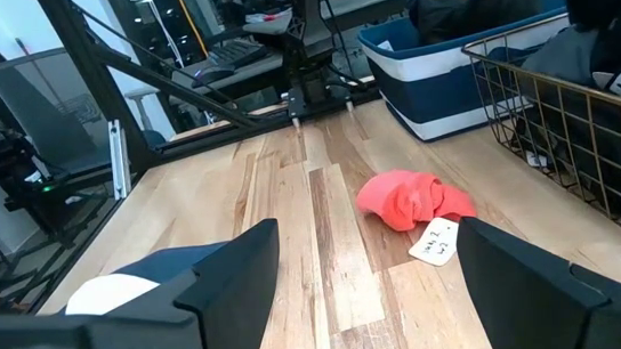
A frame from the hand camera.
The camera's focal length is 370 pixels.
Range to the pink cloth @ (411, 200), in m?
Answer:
I'd say 0.33 m.
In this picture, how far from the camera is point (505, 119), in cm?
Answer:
It's about 45 cm away.
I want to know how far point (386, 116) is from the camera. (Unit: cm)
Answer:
Its depth is about 63 cm.
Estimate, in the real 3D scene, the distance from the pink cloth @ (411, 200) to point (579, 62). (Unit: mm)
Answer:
174 mm or so.
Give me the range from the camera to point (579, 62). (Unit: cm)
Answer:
27 cm from the camera.
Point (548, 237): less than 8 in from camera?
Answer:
No
